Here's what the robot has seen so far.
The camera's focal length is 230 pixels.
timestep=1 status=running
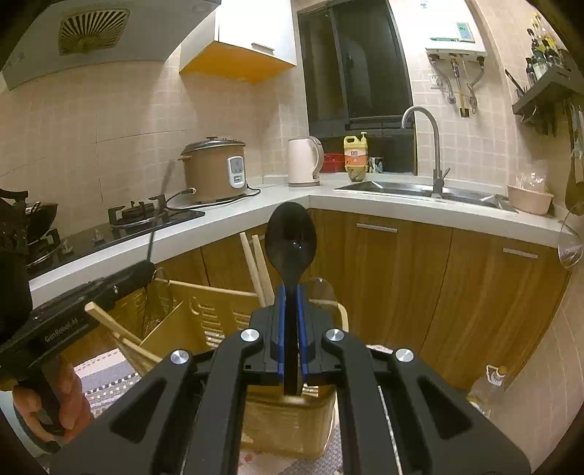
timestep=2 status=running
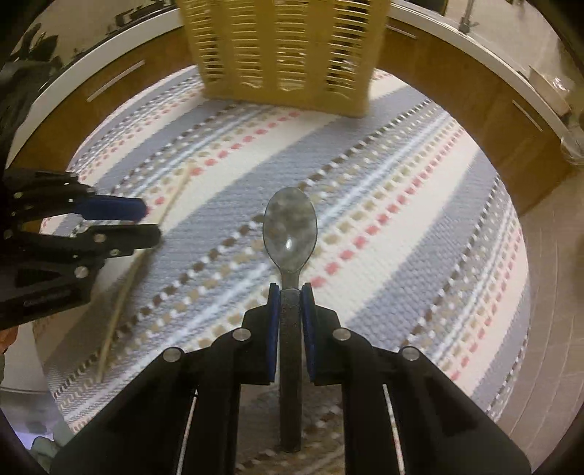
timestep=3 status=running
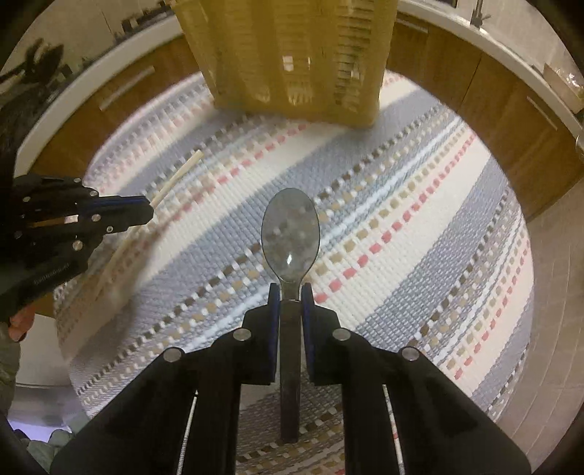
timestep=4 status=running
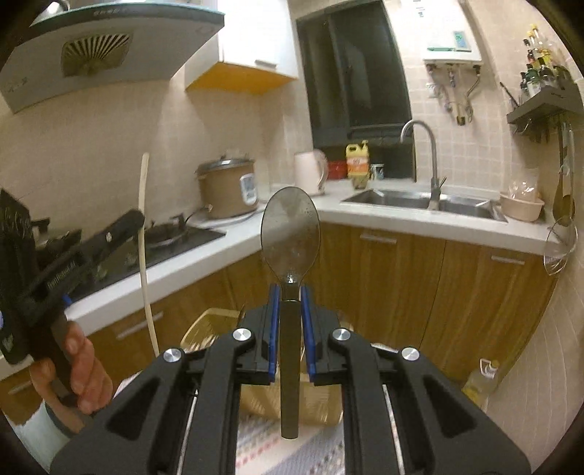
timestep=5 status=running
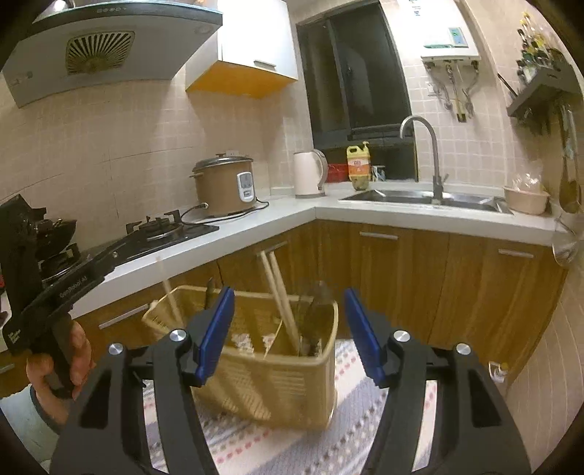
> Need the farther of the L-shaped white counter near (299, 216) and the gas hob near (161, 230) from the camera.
the L-shaped white counter
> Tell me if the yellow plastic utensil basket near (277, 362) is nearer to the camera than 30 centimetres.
yes
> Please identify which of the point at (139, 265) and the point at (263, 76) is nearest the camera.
the point at (139, 265)
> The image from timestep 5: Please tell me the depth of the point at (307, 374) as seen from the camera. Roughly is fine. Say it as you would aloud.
fourteen centimetres
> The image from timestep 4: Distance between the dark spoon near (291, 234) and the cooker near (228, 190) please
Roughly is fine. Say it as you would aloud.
seventy-nine centimetres
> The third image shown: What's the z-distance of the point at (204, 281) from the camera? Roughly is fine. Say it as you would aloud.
sixteen centimetres
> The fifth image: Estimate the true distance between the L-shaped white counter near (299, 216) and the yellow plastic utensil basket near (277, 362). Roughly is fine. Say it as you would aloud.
seventy centimetres
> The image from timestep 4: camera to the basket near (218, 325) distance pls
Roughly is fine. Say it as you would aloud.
twenty-seven centimetres
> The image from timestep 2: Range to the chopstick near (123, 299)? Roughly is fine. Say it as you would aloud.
thirteen centimetres
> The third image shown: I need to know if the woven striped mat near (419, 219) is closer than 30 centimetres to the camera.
yes
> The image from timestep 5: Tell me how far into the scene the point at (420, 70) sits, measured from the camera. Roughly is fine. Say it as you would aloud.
eighty-two centimetres
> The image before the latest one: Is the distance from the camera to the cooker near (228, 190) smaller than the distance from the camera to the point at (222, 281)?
no
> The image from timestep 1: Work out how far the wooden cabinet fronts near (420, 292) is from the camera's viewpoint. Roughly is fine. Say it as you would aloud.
sixty-five centimetres
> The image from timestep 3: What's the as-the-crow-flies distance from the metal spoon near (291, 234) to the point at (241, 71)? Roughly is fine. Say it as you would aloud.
sixteen centimetres
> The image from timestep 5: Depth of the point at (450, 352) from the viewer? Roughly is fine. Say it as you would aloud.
seven centimetres
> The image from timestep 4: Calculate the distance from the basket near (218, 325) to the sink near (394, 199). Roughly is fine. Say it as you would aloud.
one hundred centimetres
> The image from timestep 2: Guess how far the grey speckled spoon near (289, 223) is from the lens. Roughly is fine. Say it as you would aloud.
fourteen centimetres
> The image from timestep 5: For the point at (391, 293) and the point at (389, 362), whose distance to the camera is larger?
the point at (391, 293)
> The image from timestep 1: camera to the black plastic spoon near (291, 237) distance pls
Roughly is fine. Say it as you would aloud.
twelve centimetres
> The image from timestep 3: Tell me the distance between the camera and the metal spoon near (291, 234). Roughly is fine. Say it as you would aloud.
fourteen centimetres
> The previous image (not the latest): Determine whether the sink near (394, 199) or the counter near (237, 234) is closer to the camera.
the counter
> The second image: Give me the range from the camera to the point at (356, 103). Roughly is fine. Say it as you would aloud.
eighteen centimetres
